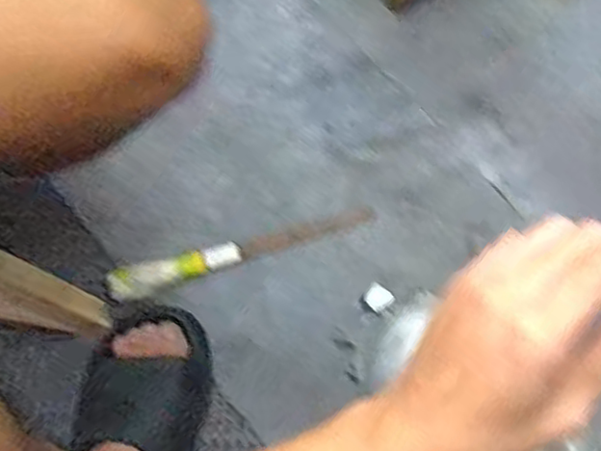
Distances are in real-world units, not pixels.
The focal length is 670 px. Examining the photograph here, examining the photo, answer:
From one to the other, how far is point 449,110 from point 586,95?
168 mm

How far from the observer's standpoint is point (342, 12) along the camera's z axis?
2.799 ft

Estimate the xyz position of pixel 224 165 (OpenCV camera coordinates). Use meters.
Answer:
(-0.085, -0.069, 0.799)

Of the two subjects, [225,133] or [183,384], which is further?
[225,133]

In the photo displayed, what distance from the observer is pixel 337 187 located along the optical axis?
2.567 feet

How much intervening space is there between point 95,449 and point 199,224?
0.849ft

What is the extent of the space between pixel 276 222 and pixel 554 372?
52.4 cm

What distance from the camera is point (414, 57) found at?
819 mm

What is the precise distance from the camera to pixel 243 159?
0.800m

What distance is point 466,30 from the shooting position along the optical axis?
821mm

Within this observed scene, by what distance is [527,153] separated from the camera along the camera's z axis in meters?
0.769

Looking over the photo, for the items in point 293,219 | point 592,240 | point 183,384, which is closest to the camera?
point 592,240

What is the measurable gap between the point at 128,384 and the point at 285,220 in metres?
0.242

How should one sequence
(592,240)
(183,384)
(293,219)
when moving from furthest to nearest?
(293,219), (183,384), (592,240)

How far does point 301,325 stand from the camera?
2.391ft

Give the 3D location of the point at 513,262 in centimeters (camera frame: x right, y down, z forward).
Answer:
(9.5, 1.7, 29.1)

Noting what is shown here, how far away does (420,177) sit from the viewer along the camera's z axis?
77.1 cm

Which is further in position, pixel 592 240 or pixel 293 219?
pixel 293 219

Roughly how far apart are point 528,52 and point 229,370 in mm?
519

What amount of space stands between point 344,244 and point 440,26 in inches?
11.94

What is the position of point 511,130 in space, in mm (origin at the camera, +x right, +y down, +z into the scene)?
(252, -112, 779)

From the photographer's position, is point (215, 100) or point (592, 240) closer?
point (592, 240)

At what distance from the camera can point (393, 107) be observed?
803mm
